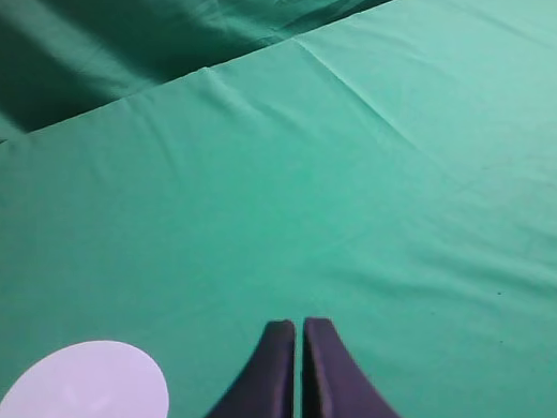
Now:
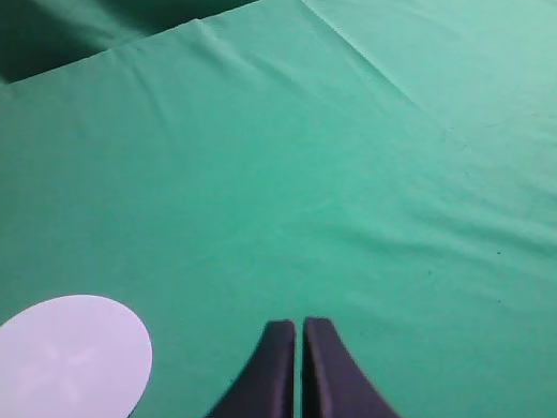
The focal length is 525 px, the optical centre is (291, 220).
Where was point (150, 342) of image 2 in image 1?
[166, 384]
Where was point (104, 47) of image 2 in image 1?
[118, 96]
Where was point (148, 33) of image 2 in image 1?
[160, 82]
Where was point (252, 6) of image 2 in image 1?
[258, 54]
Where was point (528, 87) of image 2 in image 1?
[523, 128]
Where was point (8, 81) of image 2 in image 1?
[27, 131]
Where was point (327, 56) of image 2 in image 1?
[330, 101]
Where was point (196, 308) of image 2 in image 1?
[209, 351]
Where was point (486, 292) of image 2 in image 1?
[488, 332]
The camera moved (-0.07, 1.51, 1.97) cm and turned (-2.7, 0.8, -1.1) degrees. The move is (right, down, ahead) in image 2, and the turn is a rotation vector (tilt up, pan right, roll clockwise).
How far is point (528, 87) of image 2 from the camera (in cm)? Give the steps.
In image 1: (523, 128)
Lens distortion: small
With the camera's turn undone = (523, 128) rotated by (2.7, -0.8, 1.1) degrees = (518, 107)
Shift in y = 107 − 87 = 20 px
Pixels from centre = 107 − 220 = -113 px
Depth = (focal length × move down − pixels from centre × move ahead) / shift = (525 × 1.51 − (-113) × 1.97) / 20 = (792.75 − (-222.61)) / 20 = 1015.36 / 20 = 50.8 cm
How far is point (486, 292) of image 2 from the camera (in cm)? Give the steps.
In image 1: (488, 332)
Lens distortion: small
With the camera's turn undone = (488, 332) rotated by (2.7, -0.8, 1.1) degrees = (476, 309)
Shift in y = 309 − 292 = 17 px
Pixels from centre = 309 − 220 = 89 px
Depth = (focal length × move down − pixels from centre × move ahead) / shift = (525 × 1.51 − 89 × 1.97) / 17 = (792.75 − 175.33) / 17 = 617.42 / 17 = 36.3 cm
